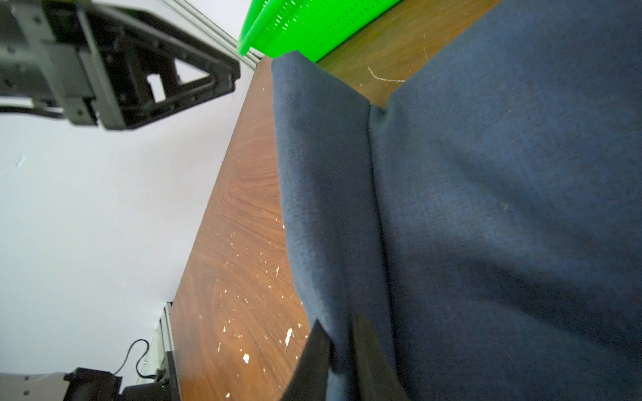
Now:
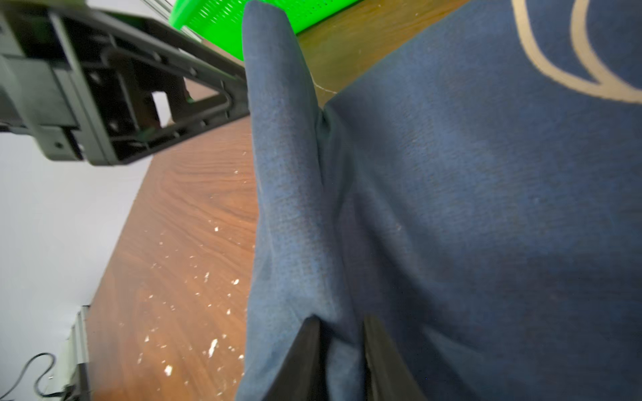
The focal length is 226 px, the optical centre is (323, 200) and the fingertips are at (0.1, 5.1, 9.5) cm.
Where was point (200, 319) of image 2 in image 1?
[274, 310]
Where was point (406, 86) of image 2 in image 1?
[492, 56]
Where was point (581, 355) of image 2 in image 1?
out of view
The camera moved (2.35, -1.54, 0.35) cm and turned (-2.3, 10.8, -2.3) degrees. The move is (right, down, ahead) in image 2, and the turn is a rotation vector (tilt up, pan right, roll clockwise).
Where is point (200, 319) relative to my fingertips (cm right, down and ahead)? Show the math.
Same point in image 1: (274, 310)
Lens distortion: small
Corrected for the turn = (274, 310) rotated by (2.3, -10.8, 2.3) degrees = (224, 302)
Parallax in x = 224 - 200 = 24 px
Pixels from centre = 224 - 323 = -99 px
Depth = (focal length * move right - pixels from centre * move ahead) / parallax = (226 * 2.35 - (-99) * 0.35) / 24 = (531.1 - (-34.65)) / 24 = 565.75 / 24 = 23.6 cm
Right of the camera: about -12.9 cm
Down from the camera: about 11.7 cm
From the fingertips = (right, down, depth) - fingertips = (-12.9, 11.7, 23.6) - (0.1, 5.1, 9.5) = (-13.0, 6.6, 14.1) cm
Would closing now pinch that exact spot? no
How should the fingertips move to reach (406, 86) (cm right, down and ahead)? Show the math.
Same point in image 1: (492, 56)
Lens distortion: small
Corrected for the turn = (492, 56) rotated by (2.3, -10.8, 2.3) degrees = (441, 66)
Parallax in x = 441 - 406 = 35 px
Pixels from centre = 441 - 323 = 118 px
Depth = (focal length * move right - pixels from centre * move ahead) / parallax = (226 * 2.35 - 118 * 0.35) / 35 = (531.1 - 41.3) / 35 = 489.8 / 35 = 14.0 cm
Right of the camera: about 5.1 cm
Down from the camera: about -6.6 cm
From the fingertips = (right, down, depth) - fingertips = (5.1, -6.6, 14.0) - (0.1, 5.1, 9.5) = (5.0, -11.7, 4.5) cm
Would closing now pinch that exact spot? no
